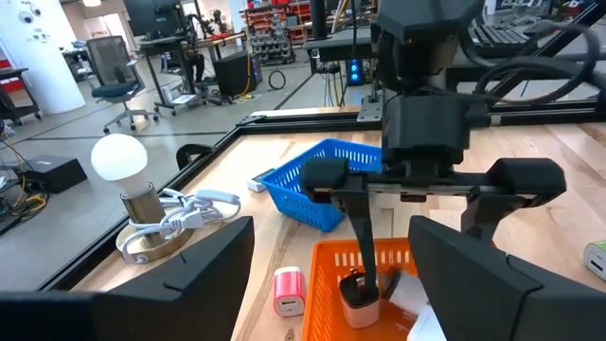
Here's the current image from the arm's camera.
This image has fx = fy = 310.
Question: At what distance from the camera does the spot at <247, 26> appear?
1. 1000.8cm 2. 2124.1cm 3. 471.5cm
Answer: 3. 471.5cm

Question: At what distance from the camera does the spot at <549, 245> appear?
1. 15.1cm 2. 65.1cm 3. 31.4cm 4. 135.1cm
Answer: 3. 31.4cm

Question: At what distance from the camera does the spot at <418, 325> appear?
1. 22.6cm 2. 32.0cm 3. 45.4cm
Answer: 1. 22.6cm

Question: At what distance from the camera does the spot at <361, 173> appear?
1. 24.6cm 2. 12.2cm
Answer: 1. 24.6cm

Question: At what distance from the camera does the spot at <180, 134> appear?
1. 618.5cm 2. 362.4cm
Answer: 2. 362.4cm

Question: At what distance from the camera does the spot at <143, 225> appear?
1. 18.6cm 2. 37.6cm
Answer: 2. 37.6cm

